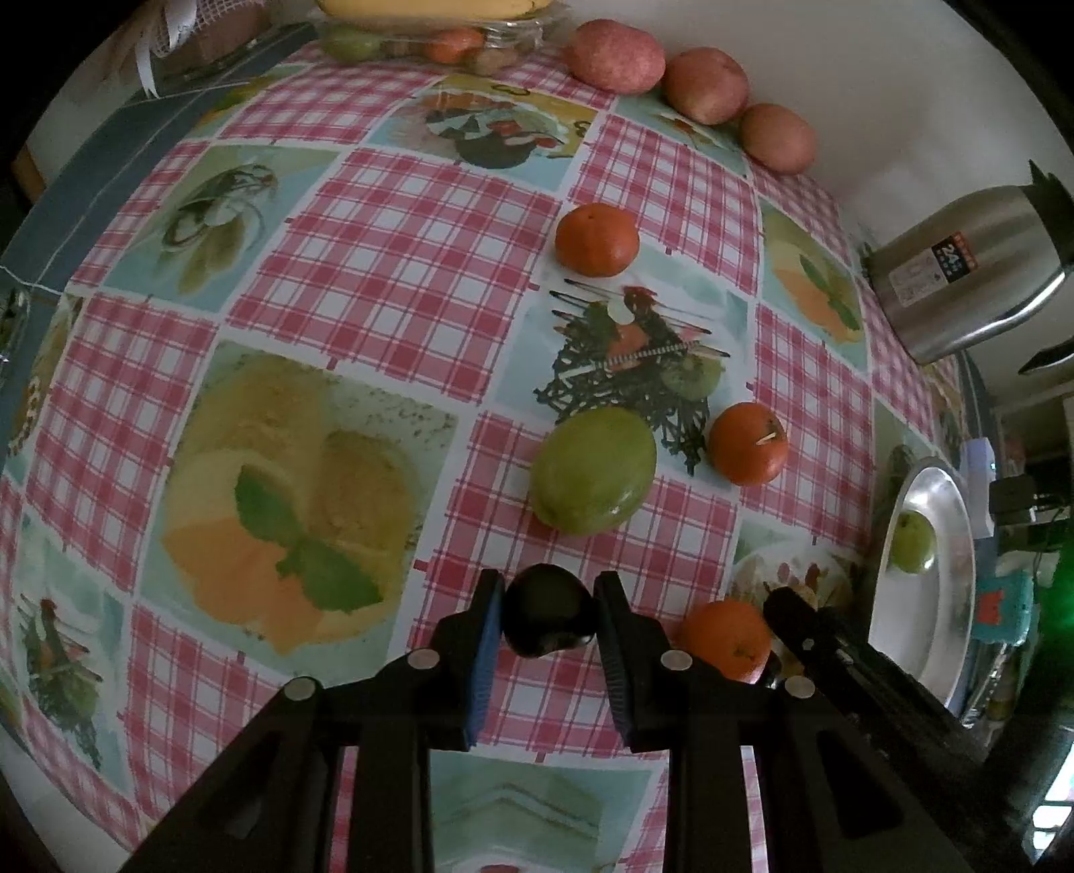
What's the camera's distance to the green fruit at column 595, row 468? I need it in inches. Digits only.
4.9
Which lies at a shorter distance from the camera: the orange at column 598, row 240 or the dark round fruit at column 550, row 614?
dark round fruit
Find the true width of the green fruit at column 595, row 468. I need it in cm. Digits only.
3.8
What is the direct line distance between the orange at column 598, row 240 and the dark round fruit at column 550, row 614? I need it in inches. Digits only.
5.6
